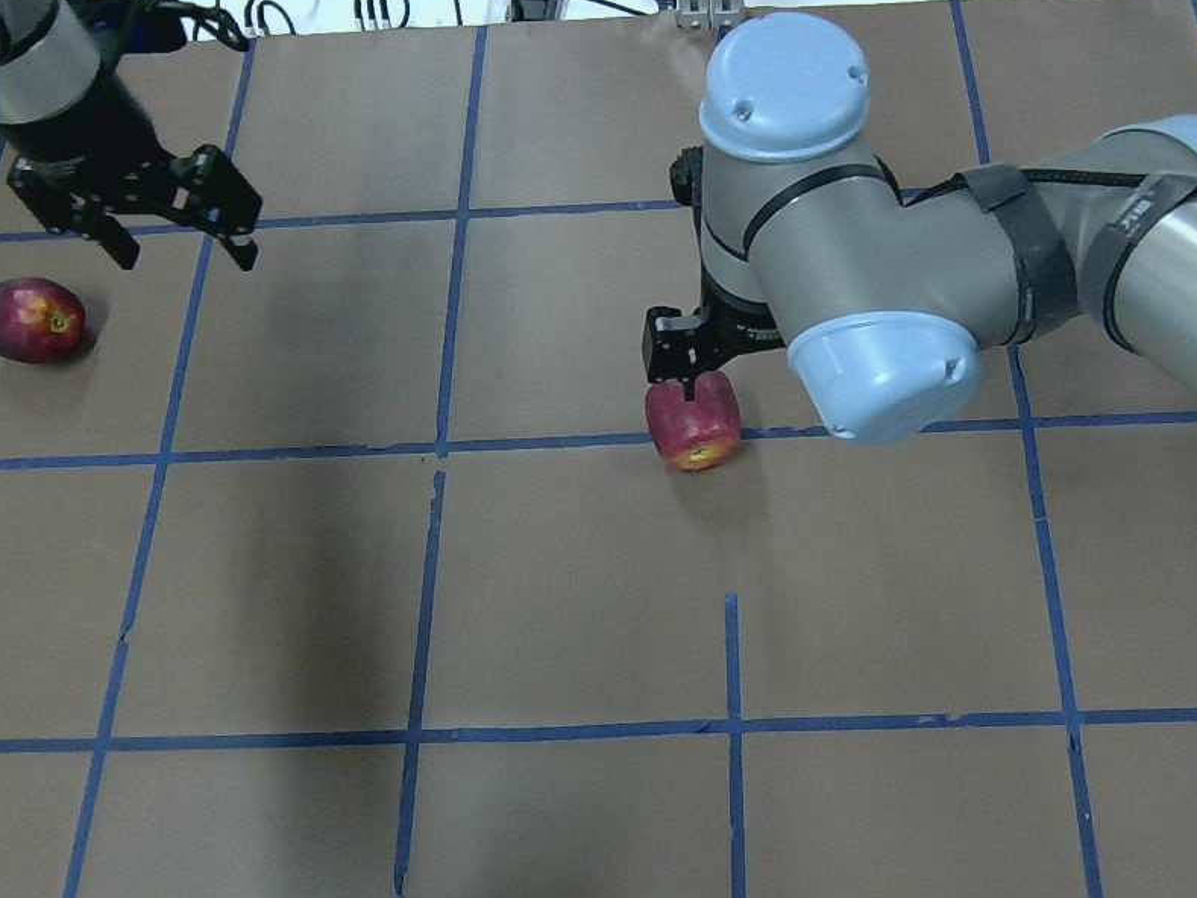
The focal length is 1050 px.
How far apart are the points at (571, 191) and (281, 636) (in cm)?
47.2
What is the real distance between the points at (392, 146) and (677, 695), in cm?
61.2
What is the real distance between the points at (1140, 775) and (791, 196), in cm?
52.2
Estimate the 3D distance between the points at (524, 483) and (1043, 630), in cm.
42.8
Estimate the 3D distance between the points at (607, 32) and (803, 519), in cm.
57.0
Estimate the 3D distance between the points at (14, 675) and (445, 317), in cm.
44.6
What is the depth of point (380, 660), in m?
0.823
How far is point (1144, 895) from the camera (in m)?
0.722
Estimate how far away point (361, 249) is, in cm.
98.8
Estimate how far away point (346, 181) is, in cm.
102.1
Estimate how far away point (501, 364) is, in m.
0.925
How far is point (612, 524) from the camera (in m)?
0.860
